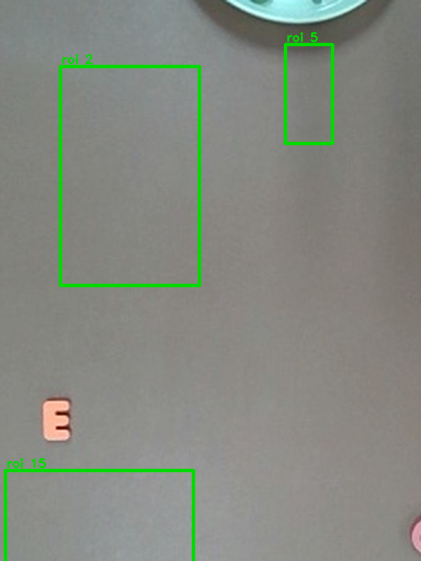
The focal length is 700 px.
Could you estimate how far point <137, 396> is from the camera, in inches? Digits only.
22.9

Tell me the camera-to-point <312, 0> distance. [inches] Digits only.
24.0

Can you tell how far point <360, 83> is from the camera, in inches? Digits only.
24.0

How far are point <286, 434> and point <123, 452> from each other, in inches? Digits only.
5.3

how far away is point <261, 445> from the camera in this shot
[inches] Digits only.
22.6

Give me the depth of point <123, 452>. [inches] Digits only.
22.6

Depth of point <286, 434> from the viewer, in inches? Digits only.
22.6

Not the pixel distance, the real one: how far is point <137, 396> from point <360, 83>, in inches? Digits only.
12.9

